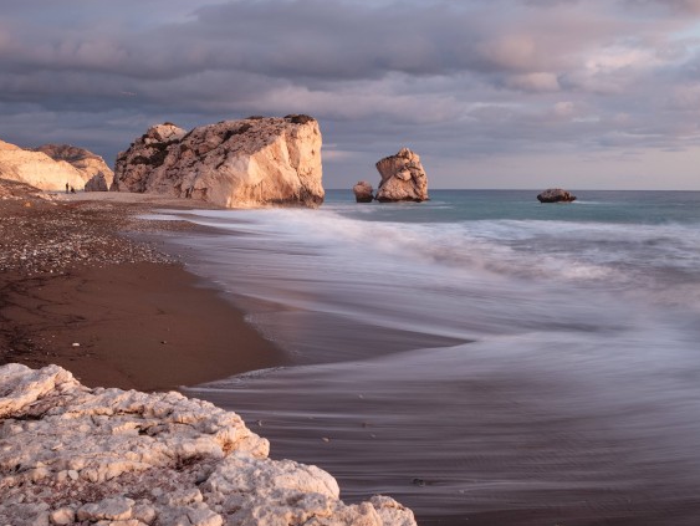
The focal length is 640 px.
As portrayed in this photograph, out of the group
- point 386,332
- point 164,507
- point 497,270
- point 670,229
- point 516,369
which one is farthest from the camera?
point 670,229

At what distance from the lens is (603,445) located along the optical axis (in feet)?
14.9

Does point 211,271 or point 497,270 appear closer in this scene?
point 211,271

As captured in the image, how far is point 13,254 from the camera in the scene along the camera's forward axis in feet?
34.8

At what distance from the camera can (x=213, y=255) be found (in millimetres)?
14878

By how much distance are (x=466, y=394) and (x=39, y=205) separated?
93.0 feet

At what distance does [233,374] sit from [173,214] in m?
30.5

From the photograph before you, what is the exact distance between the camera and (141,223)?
24.4 m

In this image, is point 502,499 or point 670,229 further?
point 670,229

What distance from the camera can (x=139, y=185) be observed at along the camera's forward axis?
6113cm

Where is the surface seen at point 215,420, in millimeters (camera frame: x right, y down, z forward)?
(-641, 754, 3070)

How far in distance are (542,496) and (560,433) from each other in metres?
1.15

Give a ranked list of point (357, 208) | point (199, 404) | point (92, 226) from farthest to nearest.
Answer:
1. point (357, 208)
2. point (92, 226)
3. point (199, 404)

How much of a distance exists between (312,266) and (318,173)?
157ft

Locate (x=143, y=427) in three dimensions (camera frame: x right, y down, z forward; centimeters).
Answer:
(-95, 76, 296)

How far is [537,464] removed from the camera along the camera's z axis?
413 cm

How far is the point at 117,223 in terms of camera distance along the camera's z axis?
913 inches

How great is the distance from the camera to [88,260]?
1092cm

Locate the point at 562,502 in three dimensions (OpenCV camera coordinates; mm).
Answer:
(1199, 1352, 3611)

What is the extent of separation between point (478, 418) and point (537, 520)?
1522mm

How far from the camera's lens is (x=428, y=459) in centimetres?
408

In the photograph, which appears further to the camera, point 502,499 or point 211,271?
point 211,271

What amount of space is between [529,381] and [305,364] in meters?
2.15
